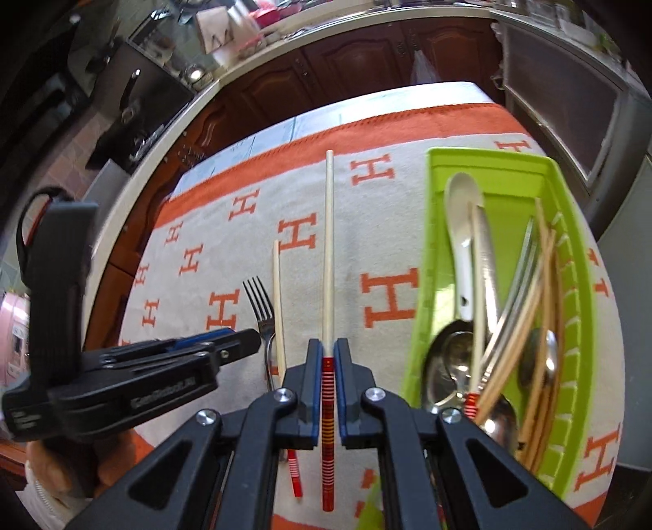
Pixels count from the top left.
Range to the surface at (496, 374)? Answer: 11.6 centimetres
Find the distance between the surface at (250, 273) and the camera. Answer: 25.3 centimetres
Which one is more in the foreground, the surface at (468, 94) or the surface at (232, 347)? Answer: the surface at (232, 347)
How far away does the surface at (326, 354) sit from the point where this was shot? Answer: 11.5 centimetres
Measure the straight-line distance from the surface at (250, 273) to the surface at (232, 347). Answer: 11.9 centimetres
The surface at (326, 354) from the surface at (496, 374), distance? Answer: 10.4 centimetres
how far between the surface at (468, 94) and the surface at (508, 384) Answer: 39.5 centimetres
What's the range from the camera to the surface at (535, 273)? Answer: 13.0 centimetres
